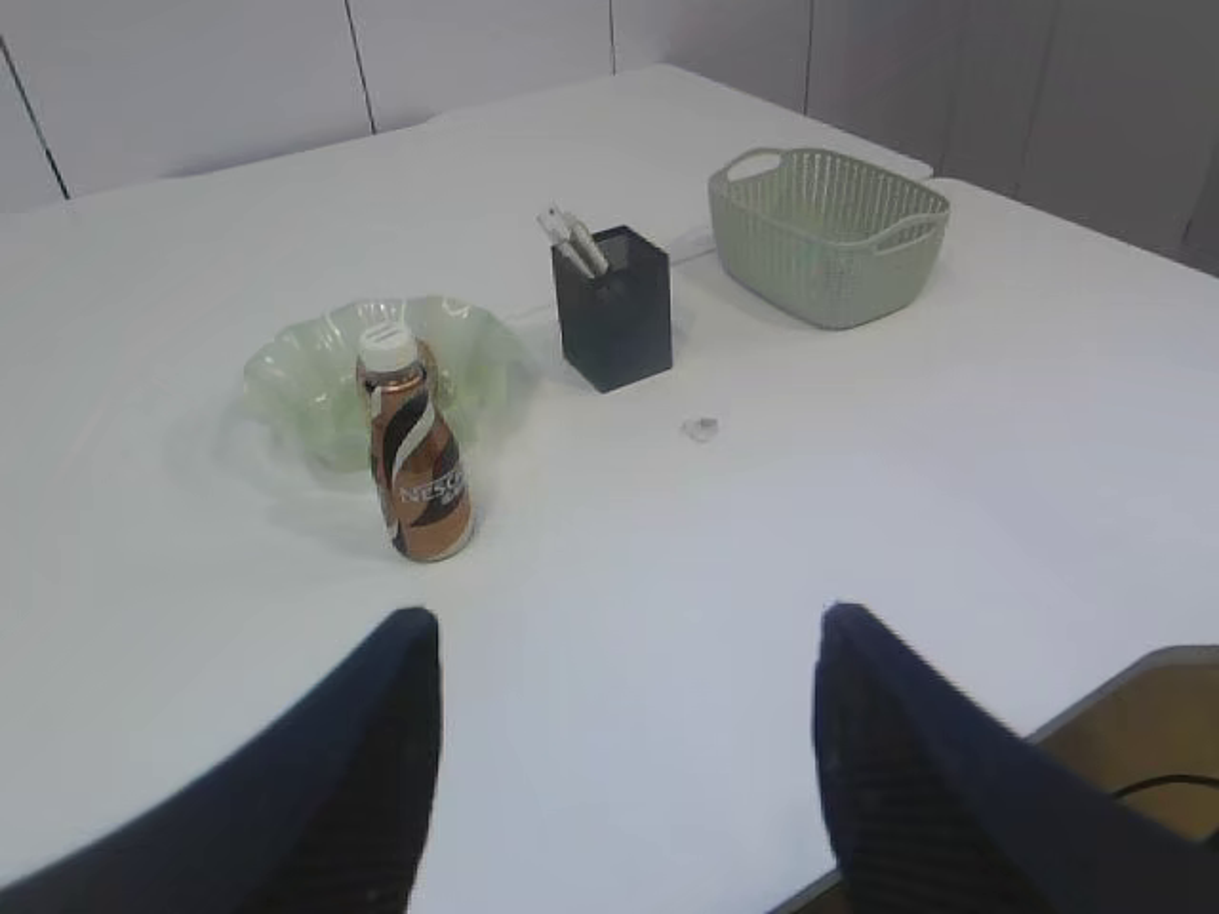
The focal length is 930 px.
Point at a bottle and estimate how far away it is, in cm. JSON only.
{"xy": [412, 448], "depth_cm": 57.6}
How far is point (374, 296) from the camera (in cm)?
93.3
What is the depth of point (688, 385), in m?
0.782
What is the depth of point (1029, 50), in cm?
168.9
